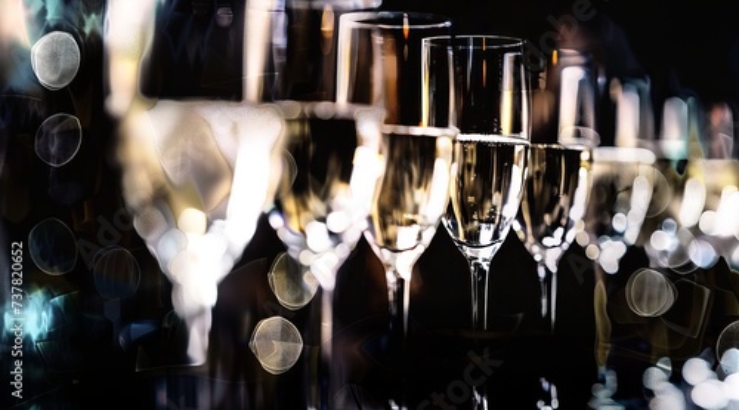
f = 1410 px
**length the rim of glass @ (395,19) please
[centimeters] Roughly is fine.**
Roughly 6 cm

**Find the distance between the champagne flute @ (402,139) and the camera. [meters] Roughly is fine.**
Roughly 0.68 m

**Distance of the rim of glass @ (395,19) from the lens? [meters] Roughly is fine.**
Roughly 0.73 m

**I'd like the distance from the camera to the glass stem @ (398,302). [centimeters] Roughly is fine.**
Roughly 71 cm

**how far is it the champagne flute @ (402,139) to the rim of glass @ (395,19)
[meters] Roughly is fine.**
Roughly 0.08 m

